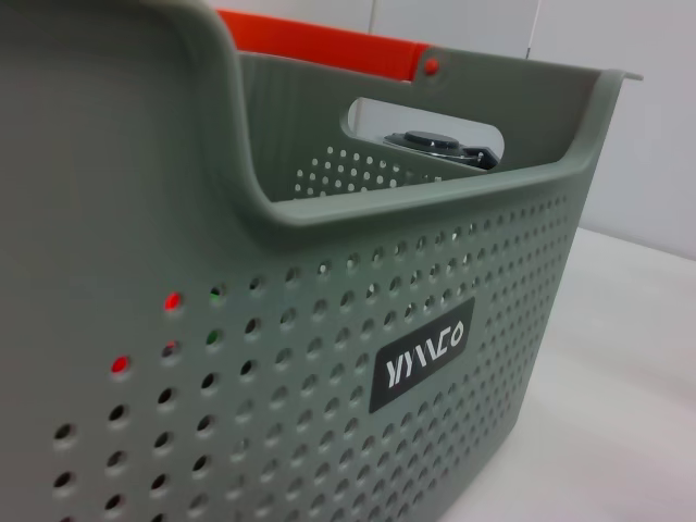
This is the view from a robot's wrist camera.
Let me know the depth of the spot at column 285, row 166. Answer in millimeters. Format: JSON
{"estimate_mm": 451}

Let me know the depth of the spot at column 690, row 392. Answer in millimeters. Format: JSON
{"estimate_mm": 453}

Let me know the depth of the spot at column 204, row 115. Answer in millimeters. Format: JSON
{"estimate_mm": 109}

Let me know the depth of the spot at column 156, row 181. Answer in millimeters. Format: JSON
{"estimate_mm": 109}

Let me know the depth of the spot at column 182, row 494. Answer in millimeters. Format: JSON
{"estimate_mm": 140}

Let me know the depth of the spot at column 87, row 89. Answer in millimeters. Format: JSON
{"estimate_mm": 94}

